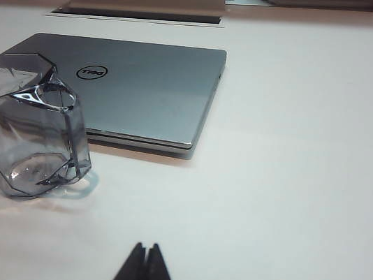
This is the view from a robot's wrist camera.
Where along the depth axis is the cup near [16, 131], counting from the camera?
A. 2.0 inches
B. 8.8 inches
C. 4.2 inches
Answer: B.
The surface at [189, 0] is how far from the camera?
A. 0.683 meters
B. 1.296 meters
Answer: A.
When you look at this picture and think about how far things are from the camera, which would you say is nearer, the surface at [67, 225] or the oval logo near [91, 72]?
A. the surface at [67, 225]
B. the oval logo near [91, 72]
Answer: A.
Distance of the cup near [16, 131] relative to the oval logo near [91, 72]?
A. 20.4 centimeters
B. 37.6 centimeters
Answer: A.
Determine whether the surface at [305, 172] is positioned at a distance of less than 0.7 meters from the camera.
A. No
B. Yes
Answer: B.
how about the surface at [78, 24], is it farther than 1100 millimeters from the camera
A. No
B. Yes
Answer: A.
